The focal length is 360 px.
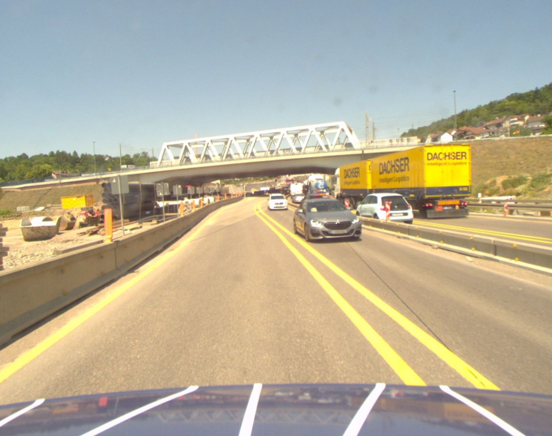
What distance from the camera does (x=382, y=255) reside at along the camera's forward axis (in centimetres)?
979

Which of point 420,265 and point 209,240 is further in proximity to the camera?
point 209,240

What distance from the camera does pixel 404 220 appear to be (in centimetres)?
1577

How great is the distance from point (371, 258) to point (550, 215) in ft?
46.3

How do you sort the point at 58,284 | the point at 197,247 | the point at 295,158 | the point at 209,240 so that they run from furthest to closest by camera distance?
the point at 295,158 → the point at 209,240 → the point at 197,247 → the point at 58,284

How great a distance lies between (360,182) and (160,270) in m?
22.9

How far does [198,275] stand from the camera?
830 cm

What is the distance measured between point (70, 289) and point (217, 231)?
12.6 meters

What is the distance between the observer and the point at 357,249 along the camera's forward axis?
437 inches

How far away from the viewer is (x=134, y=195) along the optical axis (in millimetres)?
23634

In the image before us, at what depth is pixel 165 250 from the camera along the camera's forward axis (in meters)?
12.7

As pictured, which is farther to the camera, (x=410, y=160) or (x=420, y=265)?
(x=410, y=160)

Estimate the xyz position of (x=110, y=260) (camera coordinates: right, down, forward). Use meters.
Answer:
(-3.48, 0.89, 7.51)

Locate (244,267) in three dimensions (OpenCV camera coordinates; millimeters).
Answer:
(-807, 1222, 9017)

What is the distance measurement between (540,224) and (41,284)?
717 inches

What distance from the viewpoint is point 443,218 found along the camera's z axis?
19028mm

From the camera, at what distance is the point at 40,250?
1656 centimetres

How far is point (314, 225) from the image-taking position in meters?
12.8

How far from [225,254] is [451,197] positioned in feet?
42.3

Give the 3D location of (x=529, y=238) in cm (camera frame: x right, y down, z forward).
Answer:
(812, 65, 1214)

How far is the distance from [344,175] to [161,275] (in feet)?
90.2

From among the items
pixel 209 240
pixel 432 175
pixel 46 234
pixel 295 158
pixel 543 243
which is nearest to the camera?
pixel 543 243

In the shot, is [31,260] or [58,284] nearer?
[58,284]
